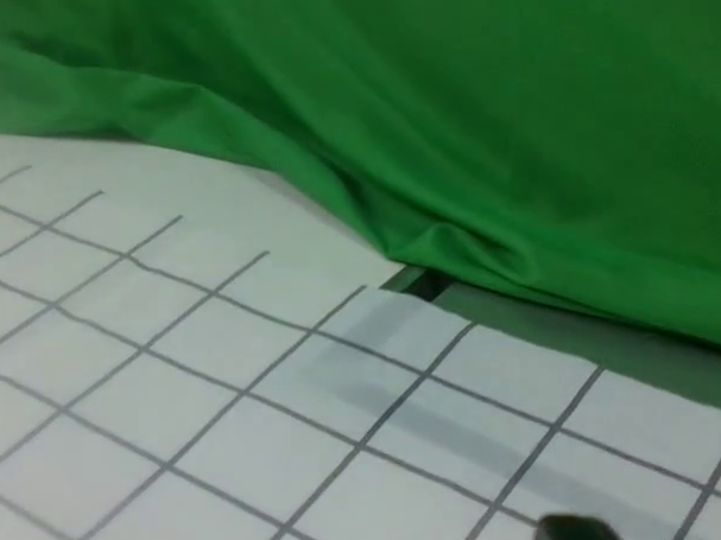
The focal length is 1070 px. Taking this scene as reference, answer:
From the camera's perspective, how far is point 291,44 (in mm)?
466

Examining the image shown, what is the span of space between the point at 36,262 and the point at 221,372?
0.110 m

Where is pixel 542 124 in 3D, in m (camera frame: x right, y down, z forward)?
(0.067, -0.054, 0.405)

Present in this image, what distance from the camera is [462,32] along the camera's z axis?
0.410 m

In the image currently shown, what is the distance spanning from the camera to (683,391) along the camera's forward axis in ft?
1.182

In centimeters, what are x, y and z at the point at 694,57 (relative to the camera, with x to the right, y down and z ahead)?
(10.9, -6.9, 36.1)

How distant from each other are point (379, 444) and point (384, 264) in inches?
4.06

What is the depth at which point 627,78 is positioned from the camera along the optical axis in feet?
1.238

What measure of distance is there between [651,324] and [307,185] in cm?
16.2

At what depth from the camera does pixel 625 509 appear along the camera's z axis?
31.9cm

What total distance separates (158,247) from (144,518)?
0.150 meters

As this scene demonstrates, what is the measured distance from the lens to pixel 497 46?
15.91 inches

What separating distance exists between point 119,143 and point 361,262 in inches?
6.25

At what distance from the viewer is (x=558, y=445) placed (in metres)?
0.341

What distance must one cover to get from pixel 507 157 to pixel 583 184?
0.032 m

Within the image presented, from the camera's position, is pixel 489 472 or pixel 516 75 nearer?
pixel 489 472

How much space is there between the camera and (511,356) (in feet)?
1.237

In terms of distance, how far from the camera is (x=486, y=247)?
415 millimetres

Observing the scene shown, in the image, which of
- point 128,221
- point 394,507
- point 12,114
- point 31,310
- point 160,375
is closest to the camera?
point 394,507

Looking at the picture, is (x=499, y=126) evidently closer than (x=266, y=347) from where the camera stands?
No

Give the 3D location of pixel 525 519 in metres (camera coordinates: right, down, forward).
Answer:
(0.048, 0.073, 0.317)

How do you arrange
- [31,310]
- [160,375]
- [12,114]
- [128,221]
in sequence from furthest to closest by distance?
1. [12,114]
2. [128,221]
3. [31,310]
4. [160,375]

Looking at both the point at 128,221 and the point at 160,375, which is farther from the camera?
the point at 128,221
